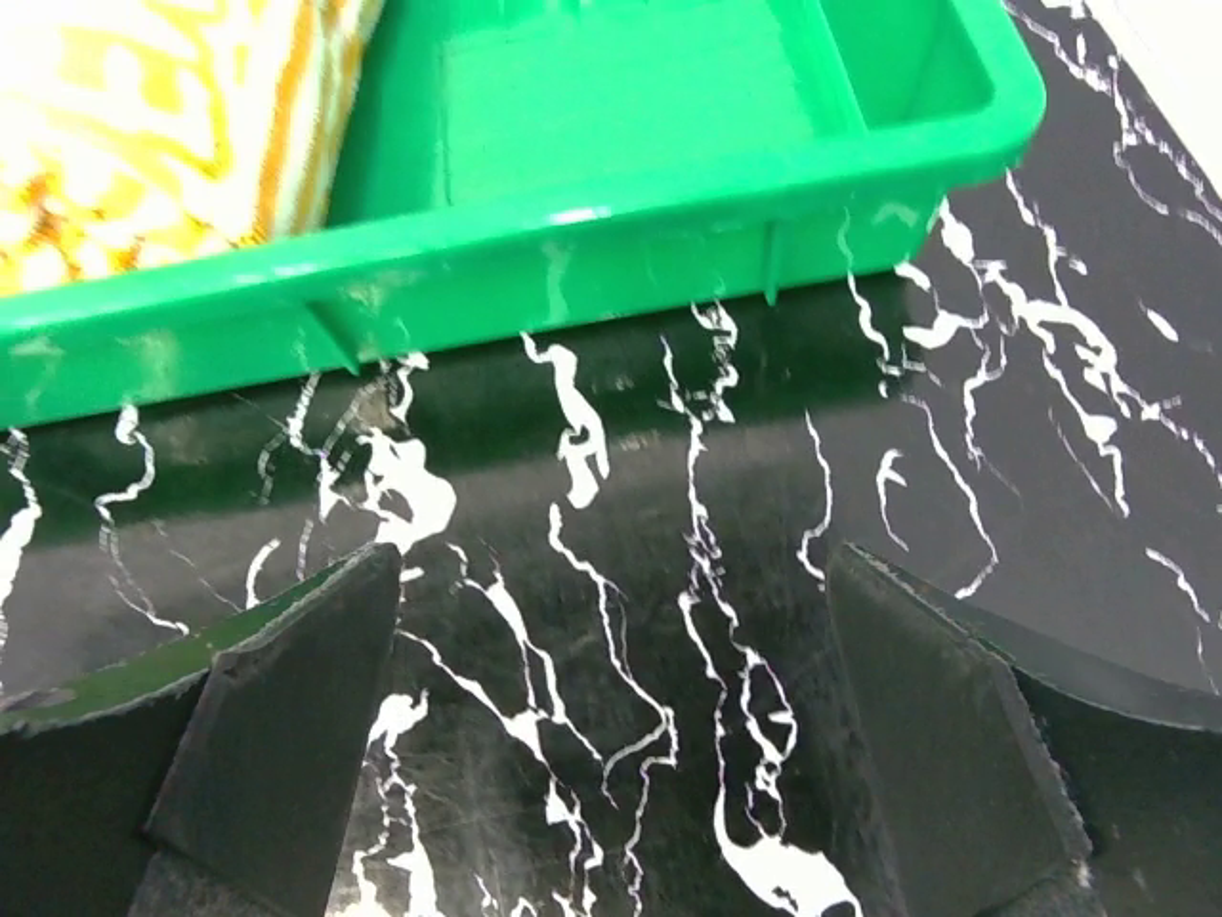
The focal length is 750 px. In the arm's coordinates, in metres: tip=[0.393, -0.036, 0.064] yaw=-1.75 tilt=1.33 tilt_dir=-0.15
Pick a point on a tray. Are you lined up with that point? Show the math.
Tray: pixel (558, 163)
Going straight down, the gripper lands at: (634, 625)
Offset right in the image ≈ -0.024 m
Offset up in the image ≈ 0.161 m
Image right, in the arm's axes = (cos(yaw), sin(yaw)) = (cos(-1.75), sin(-1.75)) = (-0.178, -0.984)
Image up, in the arm's axes = (-sin(yaw), cos(yaw)) = (0.984, -0.178)
Move = offset right · image right + offset up · image up = -0.024 · (-0.178, -0.984) + 0.161 · (0.984, -0.178) = (0.163, -0.005) m
Target = tip + move = (0.393, -0.036) + (0.163, -0.005) = (0.556, -0.041) m
Distance to move = √(0.163² + (-0.005)²) = 0.163 m
Lined up (within 0.02 m)? 0.163 ≥ 0.02, so no
